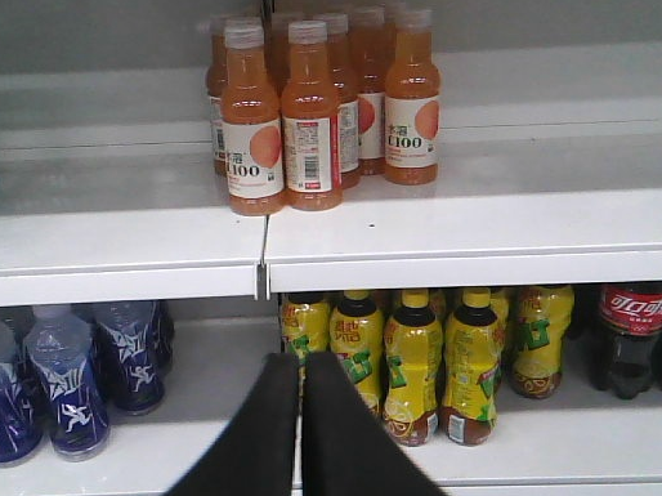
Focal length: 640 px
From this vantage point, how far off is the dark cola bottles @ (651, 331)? ~0.810 m.
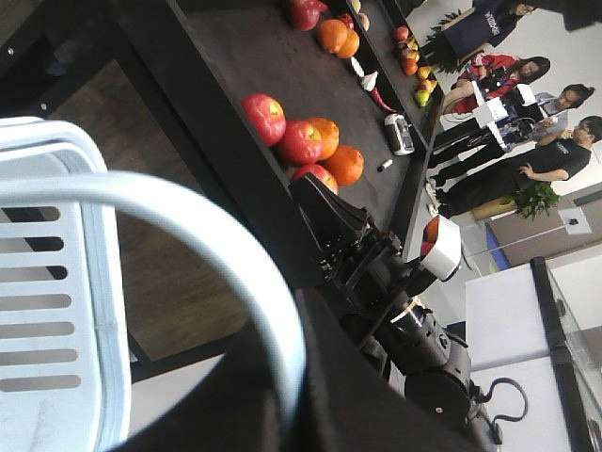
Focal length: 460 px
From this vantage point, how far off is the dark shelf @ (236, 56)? ~1.018 m.
